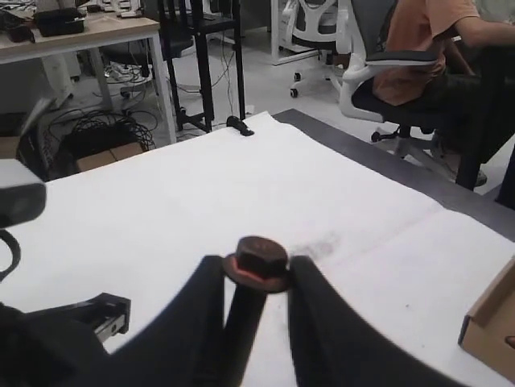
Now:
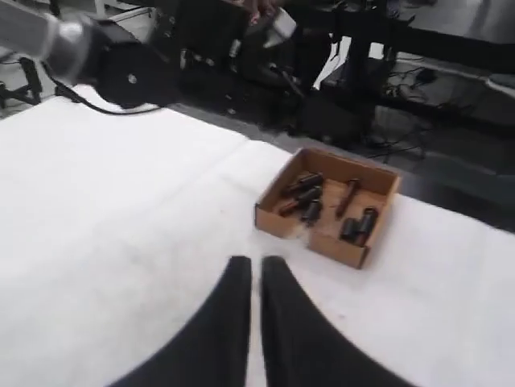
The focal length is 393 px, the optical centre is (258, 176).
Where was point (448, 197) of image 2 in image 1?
out of view
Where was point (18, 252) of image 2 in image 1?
[158, 299]
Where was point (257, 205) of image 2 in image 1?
[469, 317]
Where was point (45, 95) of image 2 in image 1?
[215, 123]
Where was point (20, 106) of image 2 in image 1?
[193, 130]
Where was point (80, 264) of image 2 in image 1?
hidden
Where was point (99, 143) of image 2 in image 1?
[261, 183]
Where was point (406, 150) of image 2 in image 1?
out of view
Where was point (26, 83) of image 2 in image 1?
[202, 111]
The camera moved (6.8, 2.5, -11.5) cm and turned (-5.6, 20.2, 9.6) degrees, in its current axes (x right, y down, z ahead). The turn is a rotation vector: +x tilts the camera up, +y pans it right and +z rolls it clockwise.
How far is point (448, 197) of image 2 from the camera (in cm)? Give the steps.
In image 1: out of view, so can't triangulate
Estimated depth ≈ 59.7 cm
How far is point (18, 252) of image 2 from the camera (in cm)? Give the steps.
In image 1: (158, 299)
Lens distortion: small
Without the rotation = (158, 299) rotated by (5.6, -20.2, -9.6) degrees = (19, 303)
Disparity in y = 303 − 252 = 51 px
Pixels from centre = 303 − 176 = 127 px
Depth = (focal length × move down − pixels from centre × move ahead) / disparity = (393 × 2.5 − 127 × (-11.5)) / 51 = (982.5 − (-1460.5)) / 51 = 2443 / 51 = 47.9 cm
